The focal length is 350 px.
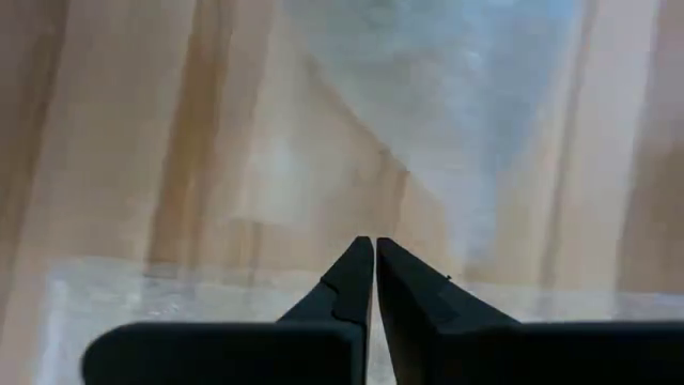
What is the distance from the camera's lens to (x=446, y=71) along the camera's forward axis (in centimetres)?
19.6

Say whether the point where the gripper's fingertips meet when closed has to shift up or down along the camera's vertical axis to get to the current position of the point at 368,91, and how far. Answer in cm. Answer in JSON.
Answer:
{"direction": "up", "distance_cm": 7.7}

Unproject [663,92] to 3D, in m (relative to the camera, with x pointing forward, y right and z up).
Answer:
(0.201, 0.186, 0.060)

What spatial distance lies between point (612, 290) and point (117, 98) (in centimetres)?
30.0

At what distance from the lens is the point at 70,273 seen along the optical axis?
0.610ft

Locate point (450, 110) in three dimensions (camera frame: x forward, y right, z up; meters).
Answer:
(0.196, 0.060, 0.048)

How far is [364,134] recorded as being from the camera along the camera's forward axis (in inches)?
7.62

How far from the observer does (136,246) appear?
18.7 cm

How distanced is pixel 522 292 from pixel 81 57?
27.8cm

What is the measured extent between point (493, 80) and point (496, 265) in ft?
0.35

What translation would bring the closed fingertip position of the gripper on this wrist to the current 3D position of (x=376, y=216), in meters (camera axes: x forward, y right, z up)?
(0.084, 0.008, 0.007)

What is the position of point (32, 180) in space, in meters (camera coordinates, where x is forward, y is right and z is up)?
(0.186, -0.169, 0.008)

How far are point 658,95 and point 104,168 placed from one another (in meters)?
0.32

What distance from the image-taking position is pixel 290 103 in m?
0.19

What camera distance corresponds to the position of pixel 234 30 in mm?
191

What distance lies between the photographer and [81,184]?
0.19 m

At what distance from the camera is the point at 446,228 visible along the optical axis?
0.20 m

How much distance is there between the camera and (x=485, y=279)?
0.20 meters

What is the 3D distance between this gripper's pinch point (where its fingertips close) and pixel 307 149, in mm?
99

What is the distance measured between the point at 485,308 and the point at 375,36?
17.2 centimetres

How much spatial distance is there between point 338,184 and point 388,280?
0.11 m

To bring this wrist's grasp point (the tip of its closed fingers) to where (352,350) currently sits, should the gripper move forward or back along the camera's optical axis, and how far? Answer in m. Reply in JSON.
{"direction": "back", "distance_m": 0.075}
